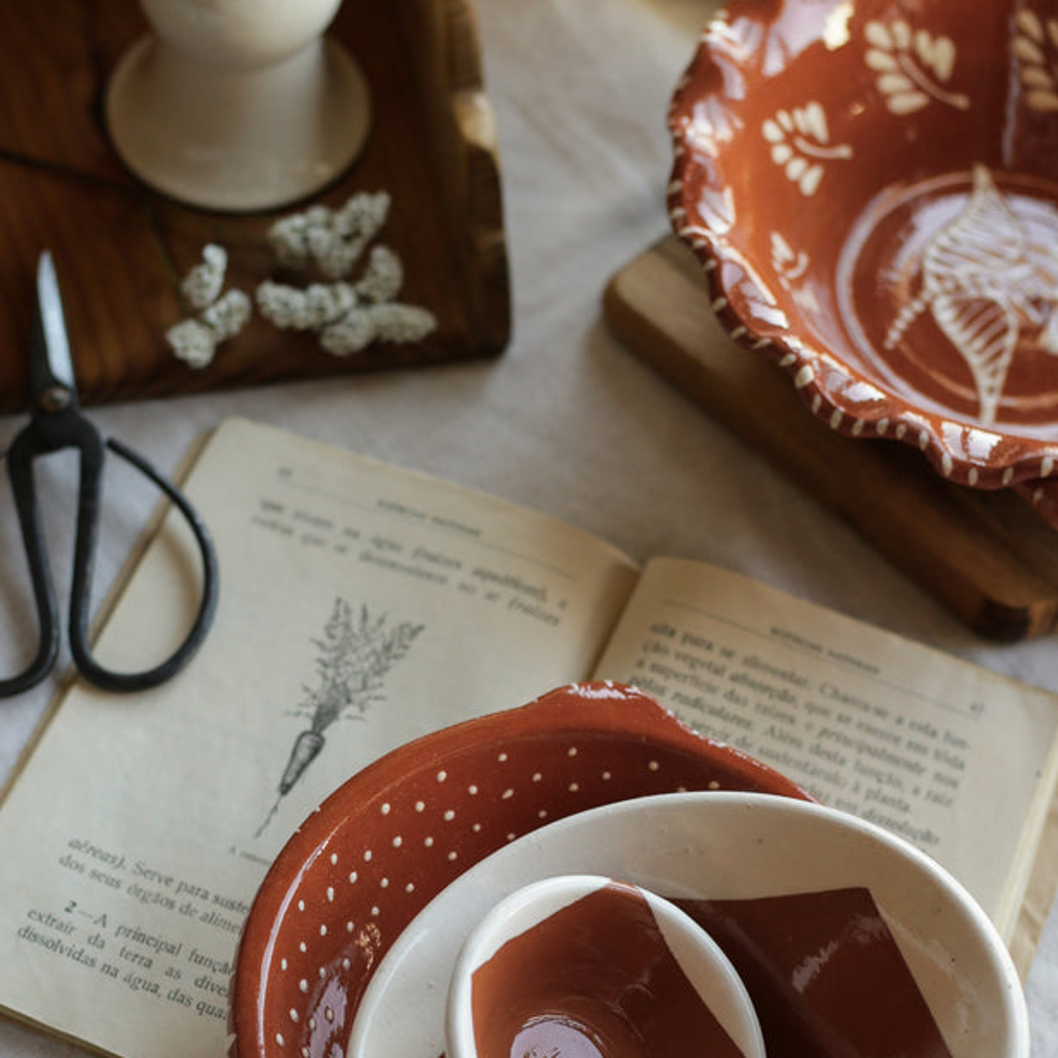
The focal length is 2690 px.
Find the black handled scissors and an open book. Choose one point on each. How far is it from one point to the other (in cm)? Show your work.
Black handled scissors: at (19, 461), depth ≈ 63.3 cm
Open book: at (409, 660), depth ≈ 62.9 cm
Offset across the image ≈ 10.3 cm
Depth offset = 63.3 - 62.9 = 0.4 cm
Straight-line distance = √(offset across the image² + depth offset²) = √(10.3² + 0.4²) = 10.3 cm
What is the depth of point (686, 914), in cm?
53.4
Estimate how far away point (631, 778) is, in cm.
54.6
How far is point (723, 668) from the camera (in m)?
0.628
